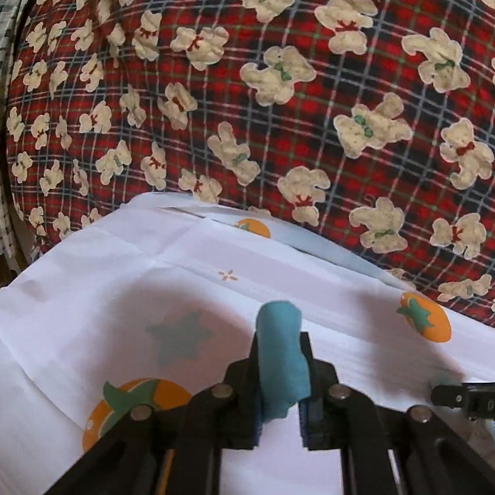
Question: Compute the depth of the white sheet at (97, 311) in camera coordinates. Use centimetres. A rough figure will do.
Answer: 18cm

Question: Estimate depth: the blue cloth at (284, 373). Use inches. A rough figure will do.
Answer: 3in

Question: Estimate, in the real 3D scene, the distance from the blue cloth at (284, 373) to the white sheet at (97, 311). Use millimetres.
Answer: 189mm

